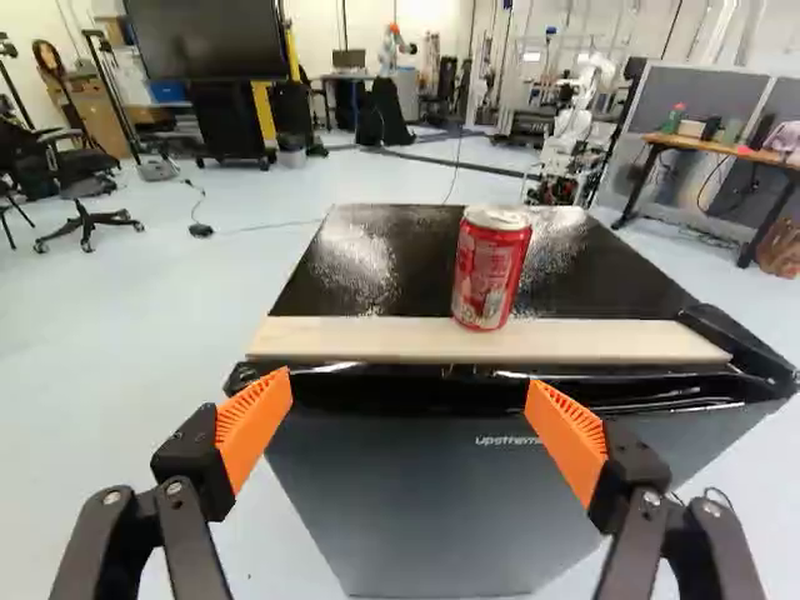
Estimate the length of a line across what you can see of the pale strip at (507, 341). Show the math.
Physical size ≈ 42.6 cm
Endpoints: (254, 338), (713, 344)
Apparent size = √((713 - 254)² + (344 - 338)²) = 459 px
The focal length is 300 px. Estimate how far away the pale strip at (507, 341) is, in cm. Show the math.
Distance = focal length · physical size / apparent size = 300 · 42.6 / 459 = 27.8 cm
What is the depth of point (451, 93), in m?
7.167
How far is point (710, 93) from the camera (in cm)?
220.0
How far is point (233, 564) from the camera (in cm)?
73.4
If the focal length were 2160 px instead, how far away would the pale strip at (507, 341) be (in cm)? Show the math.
Distance = focal length · physical size / apparent size = 2160 · 42.6 / 459 = 200.5 cm
